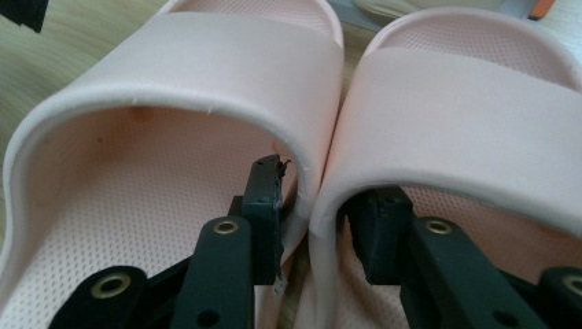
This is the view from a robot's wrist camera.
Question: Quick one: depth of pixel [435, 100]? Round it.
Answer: 8 cm.

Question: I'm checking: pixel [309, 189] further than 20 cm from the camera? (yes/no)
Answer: No.

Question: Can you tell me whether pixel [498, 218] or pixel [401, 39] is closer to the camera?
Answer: Pixel [498, 218].

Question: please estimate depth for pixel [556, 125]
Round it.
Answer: 8 cm.

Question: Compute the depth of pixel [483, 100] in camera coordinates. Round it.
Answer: 8 cm.

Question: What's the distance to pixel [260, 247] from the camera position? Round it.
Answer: 8 cm.

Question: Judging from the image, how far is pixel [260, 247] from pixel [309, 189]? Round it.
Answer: 2 cm.

